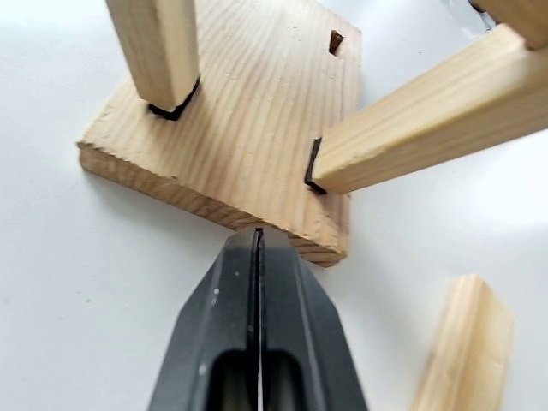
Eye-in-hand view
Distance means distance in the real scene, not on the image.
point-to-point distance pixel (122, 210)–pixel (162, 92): 2 inches
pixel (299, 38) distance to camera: 7 inches
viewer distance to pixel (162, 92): 4 inches
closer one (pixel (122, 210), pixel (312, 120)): Pixel (122, 210)
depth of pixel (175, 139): 4 inches
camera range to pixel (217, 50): 6 inches
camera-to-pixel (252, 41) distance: 6 inches
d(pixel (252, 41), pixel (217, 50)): 1 inch
